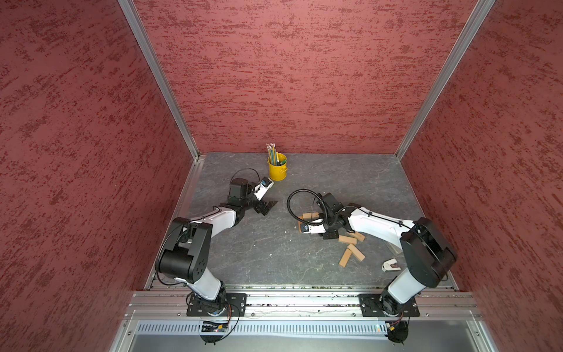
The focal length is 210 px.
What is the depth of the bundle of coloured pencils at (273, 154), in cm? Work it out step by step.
Physical size ≈ 11.2 cm
Edges: (271, 142), (275, 165)
Apparent size = √((275 − 271)² + (165 − 142)²) = 23 px
Distance = focal length × physical size ÷ apparent size = 210 × 11.2 ÷ 23 = 102.3 cm
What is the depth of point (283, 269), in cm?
83.9
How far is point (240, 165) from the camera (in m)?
1.187
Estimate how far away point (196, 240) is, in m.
0.476
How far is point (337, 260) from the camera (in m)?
0.862
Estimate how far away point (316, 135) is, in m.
1.164
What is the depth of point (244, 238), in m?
0.916
